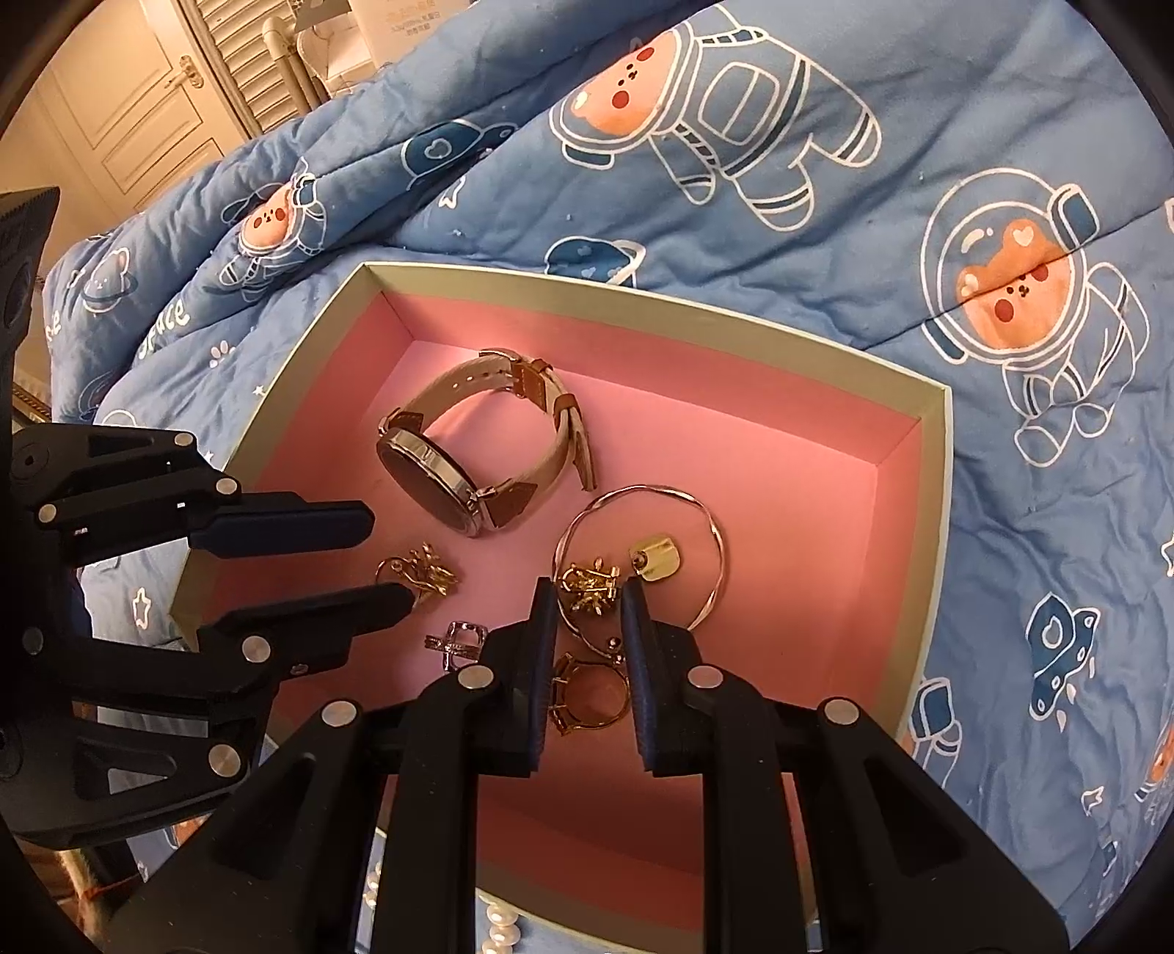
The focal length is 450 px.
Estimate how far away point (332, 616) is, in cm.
9.5
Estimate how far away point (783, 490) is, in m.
0.133
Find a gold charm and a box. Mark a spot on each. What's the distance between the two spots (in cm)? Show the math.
Gold charm: pixel (654, 558), depth: about 13.0 cm
Box: pixel (817, 452), depth: about 13.5 cm
Offset across the image: about 6.5 cm
Depth offset = 13.5 - 13.0 = 0.5 cm
Total distance = sqrt(offset across the image^2 + depth offset^2) = sqrt(6.5^2 + 0.5^2) = 6.5 cm
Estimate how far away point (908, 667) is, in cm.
6.9
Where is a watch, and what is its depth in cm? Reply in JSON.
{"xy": [422, 468], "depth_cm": 11.5}
